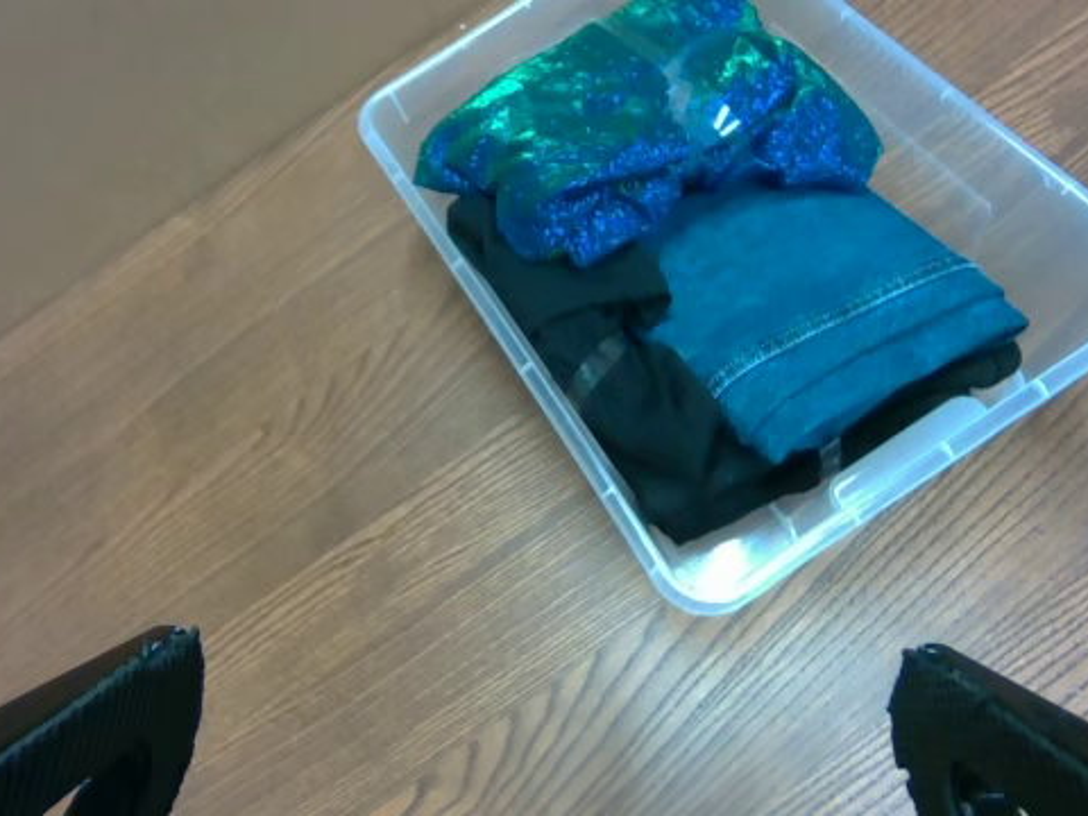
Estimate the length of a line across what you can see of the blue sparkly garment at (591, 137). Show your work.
Real size: about 24.2 cm
Opposite edges: (426, 185), (823, 72)
Size in the image = sqrt((823 - 426)^2 + (185 - 72)^2) = 413 px
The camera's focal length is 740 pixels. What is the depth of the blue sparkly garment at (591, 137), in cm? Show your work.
Depth = focal length * real size / size in the image = 740 * 24.2 / 413 = 43.4 cm
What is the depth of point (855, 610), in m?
0.429
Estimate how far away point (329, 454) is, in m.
0.542
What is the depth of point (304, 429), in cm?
55.4
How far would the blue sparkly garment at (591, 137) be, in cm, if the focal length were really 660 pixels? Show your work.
Depth = focal length * real size / size in the image = 660 * 24.2 / 413 = 38.7 cm
